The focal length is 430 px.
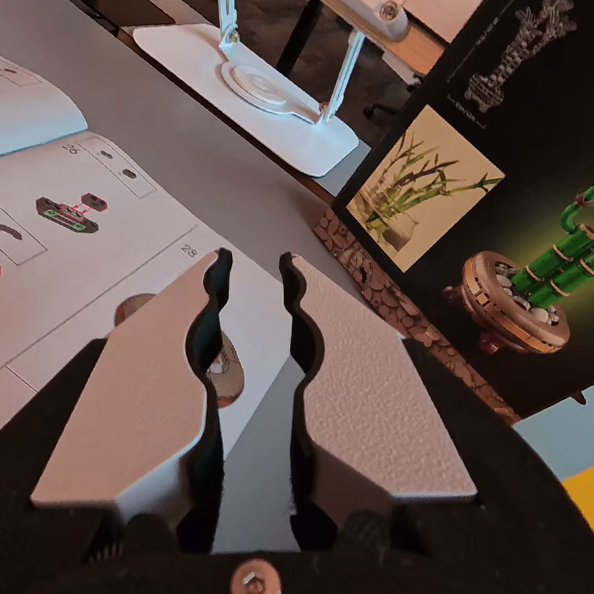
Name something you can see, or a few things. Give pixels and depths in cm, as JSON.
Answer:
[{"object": "black set box", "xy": [581, 110], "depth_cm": 22.0}, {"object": "white stand", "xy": [250, 88], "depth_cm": 41.5}]

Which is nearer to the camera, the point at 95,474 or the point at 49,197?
the point at 95,474

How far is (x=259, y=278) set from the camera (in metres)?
0.272

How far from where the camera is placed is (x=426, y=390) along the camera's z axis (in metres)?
0.084

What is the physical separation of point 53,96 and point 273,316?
19.6cm

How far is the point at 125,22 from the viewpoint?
395mm

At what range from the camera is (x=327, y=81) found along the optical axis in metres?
2.892

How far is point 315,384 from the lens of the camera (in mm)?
83

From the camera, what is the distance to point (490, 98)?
242 millimetres

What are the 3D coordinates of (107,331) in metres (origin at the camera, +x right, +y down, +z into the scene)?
(-0.091, 0.016, 0.196)

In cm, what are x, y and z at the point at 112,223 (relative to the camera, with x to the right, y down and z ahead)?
(-10.7, -4.3, 23.6)

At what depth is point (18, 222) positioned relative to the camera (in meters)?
0.203

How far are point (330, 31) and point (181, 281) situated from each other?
14.254 feet

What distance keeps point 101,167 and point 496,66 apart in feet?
0.763

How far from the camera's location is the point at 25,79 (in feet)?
0.838

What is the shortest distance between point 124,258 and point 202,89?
0.231 metres
